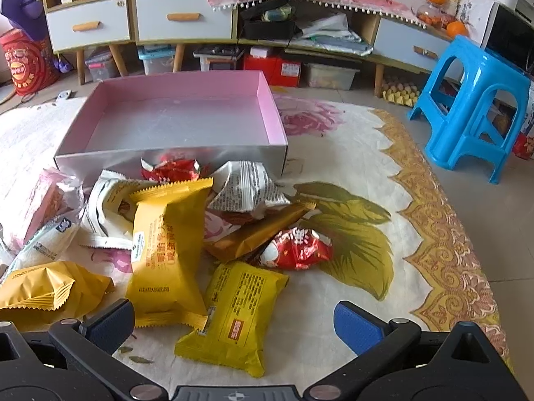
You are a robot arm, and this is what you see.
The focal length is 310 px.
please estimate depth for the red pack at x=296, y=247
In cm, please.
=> Estimated at 24.2 cm.
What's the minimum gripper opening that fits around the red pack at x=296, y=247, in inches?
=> It's about 1.4 in across.
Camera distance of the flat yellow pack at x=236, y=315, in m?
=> Roughly 0.208 m.
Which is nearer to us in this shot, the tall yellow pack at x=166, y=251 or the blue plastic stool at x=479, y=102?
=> I'd say the tall yellow pack.
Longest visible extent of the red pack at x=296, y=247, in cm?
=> I'd guess 5.6 cm.
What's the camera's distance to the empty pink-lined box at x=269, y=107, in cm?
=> Depth: 36.6 cm.
